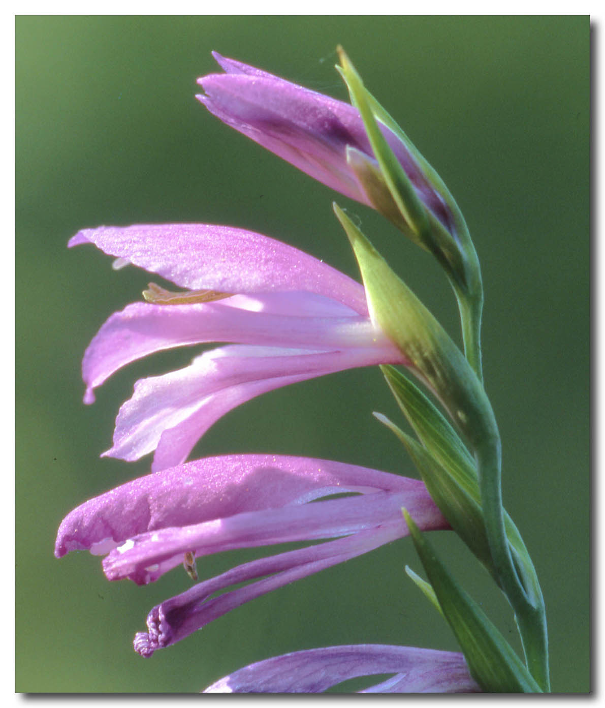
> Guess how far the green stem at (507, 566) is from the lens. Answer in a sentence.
It's about 11.0 centimetres away.
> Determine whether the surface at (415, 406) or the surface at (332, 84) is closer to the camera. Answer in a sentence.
The surface at (415, 406) is nearer the lens.
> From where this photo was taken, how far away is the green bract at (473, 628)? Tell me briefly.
Close to 10.9 centimetres.
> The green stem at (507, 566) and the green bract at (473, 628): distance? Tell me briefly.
Somewhere around 0.7 centimetres.
